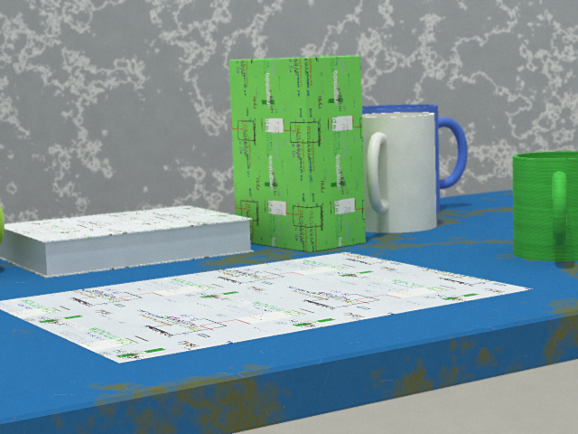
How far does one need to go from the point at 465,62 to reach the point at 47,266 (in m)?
3.628

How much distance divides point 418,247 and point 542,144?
349.0 cm

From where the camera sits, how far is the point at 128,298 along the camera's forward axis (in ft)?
2.657

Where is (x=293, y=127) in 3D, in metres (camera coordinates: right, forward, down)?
(0.004, 0.974, -0.072)

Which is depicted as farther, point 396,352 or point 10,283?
point 10,283

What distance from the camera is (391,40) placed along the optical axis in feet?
14.541

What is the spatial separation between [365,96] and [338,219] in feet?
11.565

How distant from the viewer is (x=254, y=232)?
1028 mm

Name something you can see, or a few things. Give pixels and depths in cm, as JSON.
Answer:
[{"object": "box", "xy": [299, 151], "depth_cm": 97.2}, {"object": "mug", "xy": [399, 172], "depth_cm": 106.1}]

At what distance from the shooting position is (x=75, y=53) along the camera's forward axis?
4.698m

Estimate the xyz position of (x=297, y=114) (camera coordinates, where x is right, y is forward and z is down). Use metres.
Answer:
(0.007, 0.969, -0.082)

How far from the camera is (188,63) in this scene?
4.607 meters

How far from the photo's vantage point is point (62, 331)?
718 millimetres

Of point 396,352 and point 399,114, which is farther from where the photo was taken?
point 399,114

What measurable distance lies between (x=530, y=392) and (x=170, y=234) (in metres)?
2.190

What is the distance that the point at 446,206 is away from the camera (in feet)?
4.061

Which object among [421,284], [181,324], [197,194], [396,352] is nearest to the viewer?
[396,352]

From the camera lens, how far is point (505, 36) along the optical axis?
4.344 m
